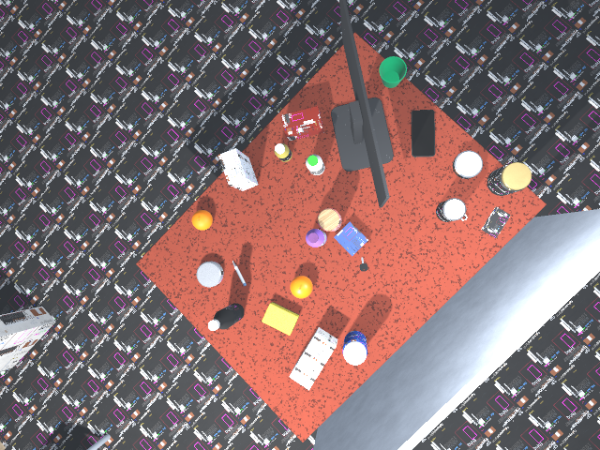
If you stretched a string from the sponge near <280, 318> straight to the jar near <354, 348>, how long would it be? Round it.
1 foot.
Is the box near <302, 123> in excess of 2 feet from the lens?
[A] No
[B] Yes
B
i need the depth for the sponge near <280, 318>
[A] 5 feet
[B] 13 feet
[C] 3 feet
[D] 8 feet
A
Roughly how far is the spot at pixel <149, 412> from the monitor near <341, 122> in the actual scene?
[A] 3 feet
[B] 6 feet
B
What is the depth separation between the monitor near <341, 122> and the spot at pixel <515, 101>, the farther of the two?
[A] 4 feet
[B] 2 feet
B
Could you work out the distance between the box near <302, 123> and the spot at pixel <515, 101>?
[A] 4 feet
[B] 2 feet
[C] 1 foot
A
